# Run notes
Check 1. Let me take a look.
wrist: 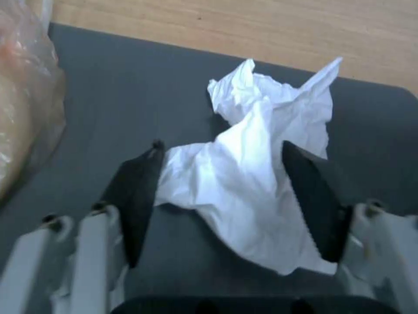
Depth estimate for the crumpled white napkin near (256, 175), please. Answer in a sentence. The camera sees the crumpled white napkin near (256, 175) at a depth of 106 mm.
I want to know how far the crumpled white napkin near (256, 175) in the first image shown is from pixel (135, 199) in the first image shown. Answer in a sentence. The direct distance between the crumpled white napkin near (256, 175) in the first image shown and pixel (135, 199) in the first image shown works out to 58 mm.
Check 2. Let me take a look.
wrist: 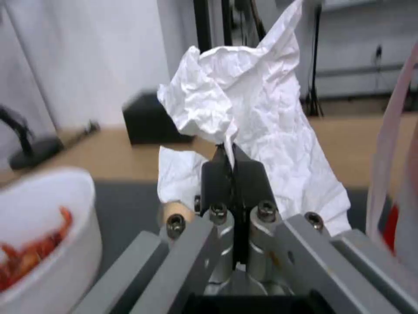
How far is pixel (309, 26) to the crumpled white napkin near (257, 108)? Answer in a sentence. Going straight from pixel (309, 26) to the crumpled white napkin near (257, 108) covers 2824 mm.
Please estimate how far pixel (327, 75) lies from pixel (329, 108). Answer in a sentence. A straight line from pixel (327, 75) to pixel (329, 108) would be 333 mm long.
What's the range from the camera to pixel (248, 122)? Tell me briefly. The z-distance from the camera to pixel (248, 122) is 168 mm.
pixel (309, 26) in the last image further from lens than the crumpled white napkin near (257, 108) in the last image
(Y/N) Y
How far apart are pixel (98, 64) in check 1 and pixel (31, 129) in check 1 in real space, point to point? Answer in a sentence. Taking depth into account, pixel (98, 64) in check 1 and pixel (31, 129) in check 1 are 63 mm apart.
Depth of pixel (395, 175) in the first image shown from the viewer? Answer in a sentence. Pixel (395, 175) in the first image shown is at a depth of 164 mm.
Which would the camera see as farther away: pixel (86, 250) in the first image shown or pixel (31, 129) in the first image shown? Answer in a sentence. Comparing how far pixel (86, 250) in the first image shown and pixel (31, 129) in the first image shown are from the camera, the farther is pixel (31, 129) in the first image shown.
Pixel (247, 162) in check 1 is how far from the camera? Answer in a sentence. In camera coordinates, pixel (247, 162) in check 1 has a depth of 107 mm.
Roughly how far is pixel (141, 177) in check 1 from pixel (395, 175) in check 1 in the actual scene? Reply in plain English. Straight-line distance, pixel (141, 177) in check 1 to pixel (395, 175) in check 1: 189 mm.
